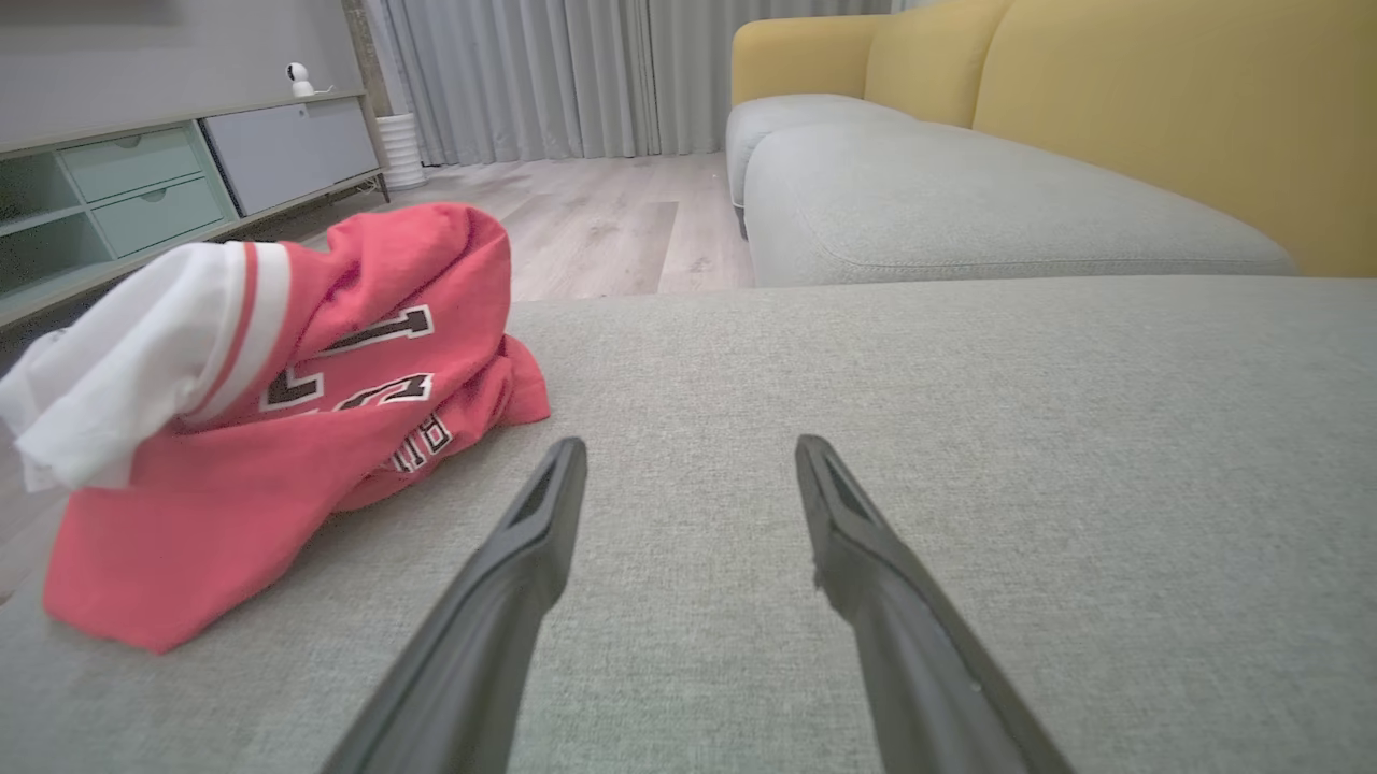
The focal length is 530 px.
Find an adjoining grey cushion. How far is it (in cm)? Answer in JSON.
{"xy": [886, 202], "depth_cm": 67.1}
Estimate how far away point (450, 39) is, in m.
3.081
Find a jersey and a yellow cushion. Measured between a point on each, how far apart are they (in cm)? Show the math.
Jersey: at (265, 385), depth: about 18.1 cm
Yellow cushion: at (1207, 95), depth: about 71.1 cm
Difference in the image plane: about 99.8 cm
Depth difference = 71.1 - 18.1 = 53.0 cm
Distance = sqrt(difference in the image plane^2 + depth difference^2) = sqrt(99.8^2 + 53.0^2) = 113.0 cm
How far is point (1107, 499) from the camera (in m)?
0.191
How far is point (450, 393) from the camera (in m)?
0.219
